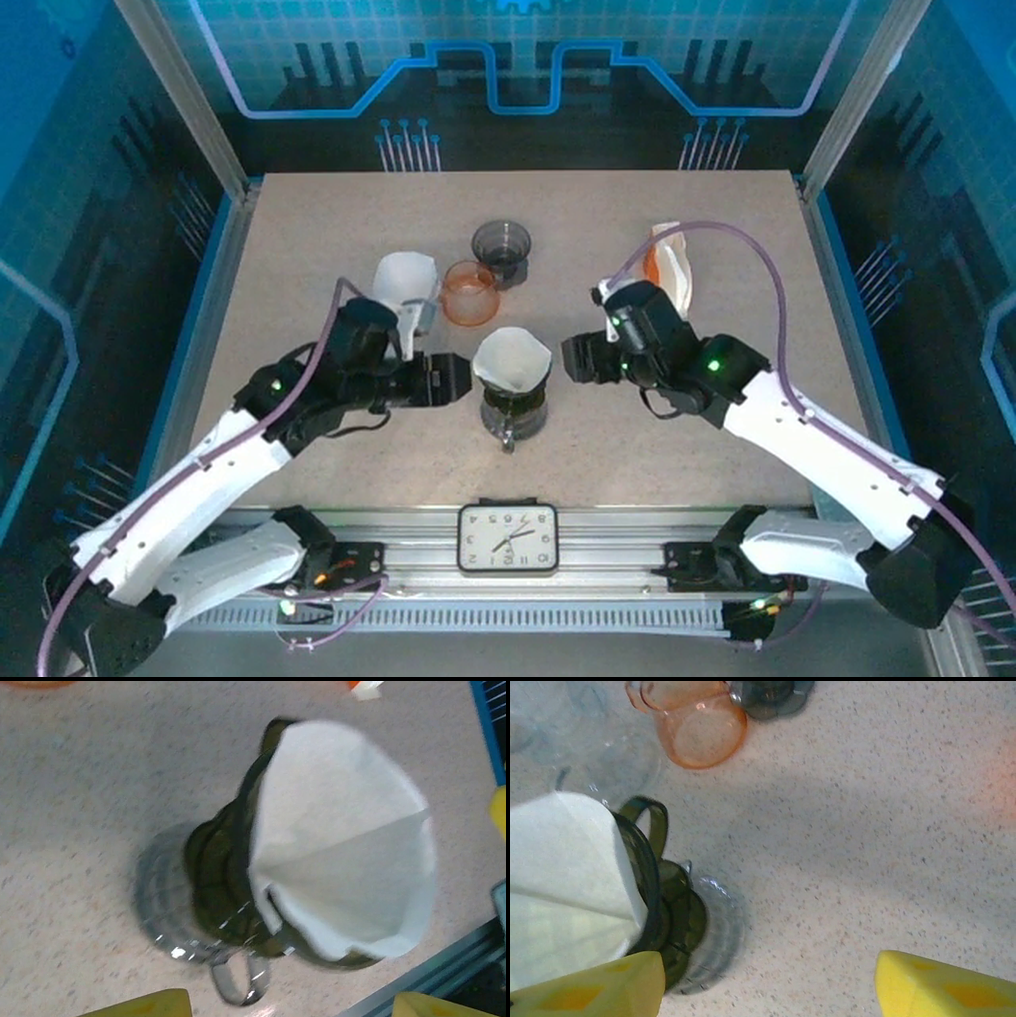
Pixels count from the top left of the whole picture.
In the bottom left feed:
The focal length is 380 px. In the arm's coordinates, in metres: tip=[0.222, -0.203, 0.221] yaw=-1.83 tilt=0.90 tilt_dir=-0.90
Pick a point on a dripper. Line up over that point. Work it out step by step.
Dripper: at (223, 888)
Going straight down, the gripper lands at: (111, 971)
Gap right in the image ≈ 0.034 m
Gap up in the image ≈ 0.049 m
Image right, in the arm's axes = (cos(yaw), sin(yaw)) = (cos(-1.83), sin(-1.83)) = (-0.256, -0.967)
Image up, in the arm's axes = (-sin(yaw), cos(yaw)) = (0.967, -0.256)
Move = gap right × image right + gap up × image up = 0.034 × (-0.256, -0.967) + 0.049 × (0.967, -0.256) = (0.039, -0.045) m
Goal = tip + move = (0.222, -0.203) + (0.039, -0.045) = (0.261, -0.248) m
Length of the move = √(0.039² + (-0.045)²) = 0.060 m
Lined up already (within 0.02 m)? 0.060 ≥ 0.02, so no
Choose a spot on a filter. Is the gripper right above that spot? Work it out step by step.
Filter: at (339, 865)
Going straight down, the gripper lands at: (111, 971)
Gap right in the image ≈ 0.069 m
Gap up in the image ≈ 0.057 m
Image right, in the arm's axes = (cos(yaw), sin(yaw)) = (cos(-1.83), sin(-1.83)) = (-0.256, -0.967)
Image up, in the arm's axes = (-sin(yaw), cos(yaw)) = (0.967, -0.256)
Move = gap right × image right + gap up × image up = 0.069 × (-0.256, -0.967) + 0.057 × (0.967, -0.256) = (0.037, -0.081) m
Goal = tip + move = (0.222, -0.203) + (0.037, -0.081) = (0.259, -0.284) m
Length of the move = √(0.037² + (-0.081)²) = 0.089 m
Lined up (within 0.02 m)? 0.089 ≥ 0.02, so no
